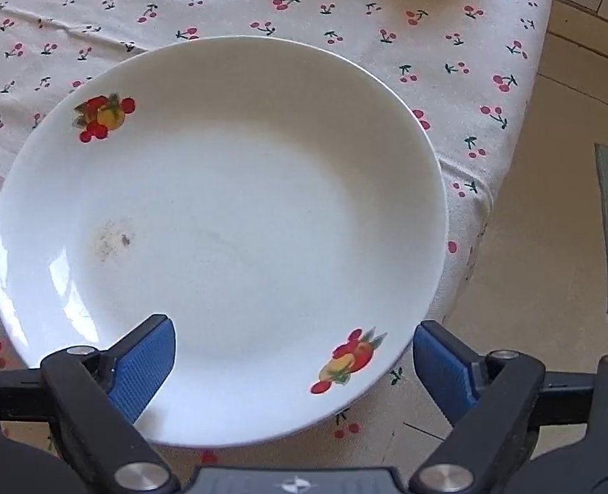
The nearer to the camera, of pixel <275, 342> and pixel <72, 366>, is pixel <72, 366>.
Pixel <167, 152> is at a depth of 9.5 in.
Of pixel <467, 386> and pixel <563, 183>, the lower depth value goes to pixel <467, 386>.
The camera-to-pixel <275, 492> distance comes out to 2.2 in.
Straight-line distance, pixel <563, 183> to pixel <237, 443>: 36.0 in.
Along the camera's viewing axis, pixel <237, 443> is 5.8 in out.
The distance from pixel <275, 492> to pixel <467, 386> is 2.3 in.
